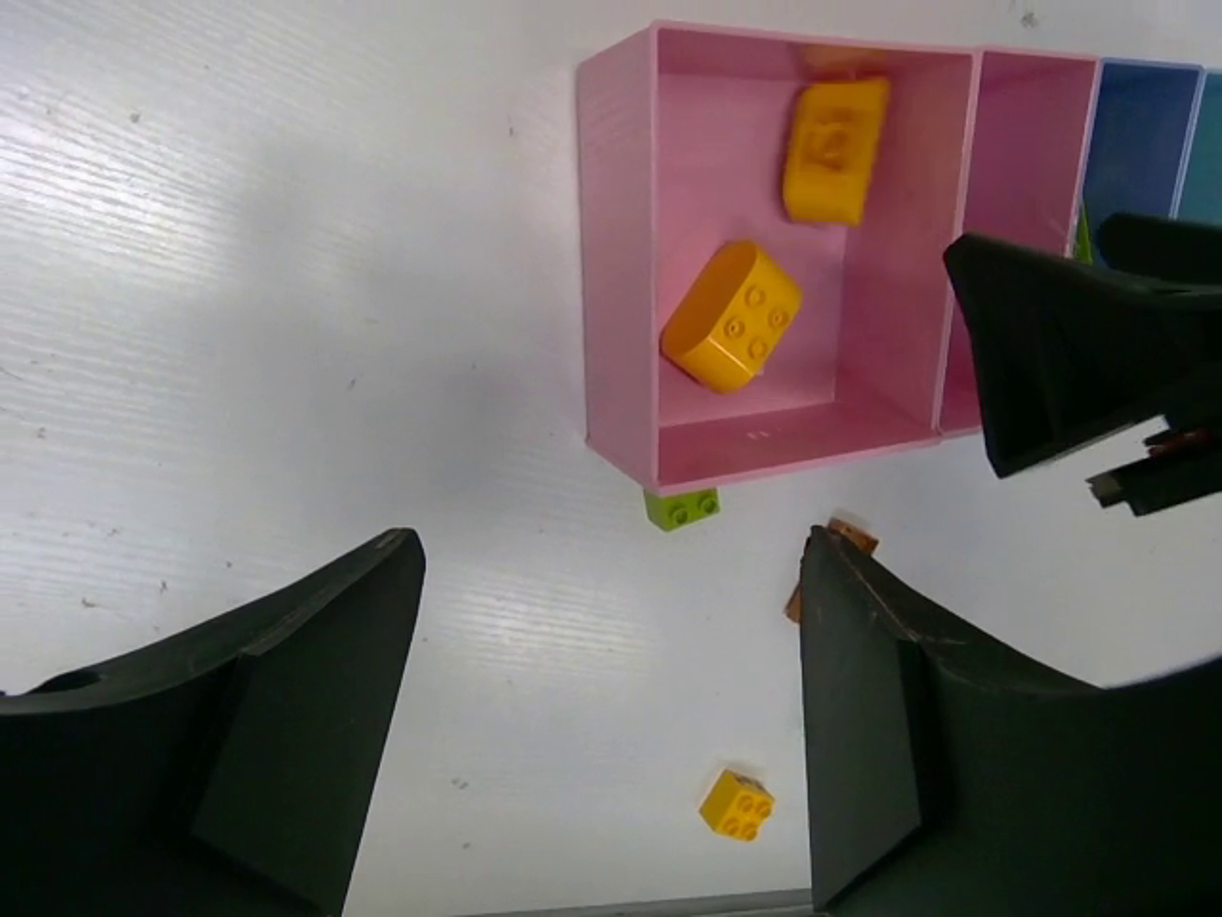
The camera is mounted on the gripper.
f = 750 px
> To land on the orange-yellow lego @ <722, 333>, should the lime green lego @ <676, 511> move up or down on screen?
up
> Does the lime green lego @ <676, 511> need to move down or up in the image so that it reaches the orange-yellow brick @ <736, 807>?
down
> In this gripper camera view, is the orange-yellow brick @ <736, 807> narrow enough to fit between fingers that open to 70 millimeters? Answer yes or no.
yes
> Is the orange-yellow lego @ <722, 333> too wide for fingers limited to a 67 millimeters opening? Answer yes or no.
no
